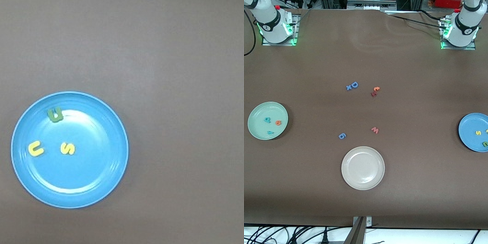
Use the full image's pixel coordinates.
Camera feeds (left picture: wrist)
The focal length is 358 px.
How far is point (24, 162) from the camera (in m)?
0.615
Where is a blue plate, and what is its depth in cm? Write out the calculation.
Position in the image: (92, 181)
Edges: (10, 150), (128, 150)
Span in pixels = 128 - 10 = 118 px
True span ≈ 19.9 cm
Distance from the camera = focal length * true span / span in pixels = 358 * 19.9 / 118 = 60.4 cm
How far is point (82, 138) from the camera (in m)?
0.620
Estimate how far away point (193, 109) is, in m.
0.623
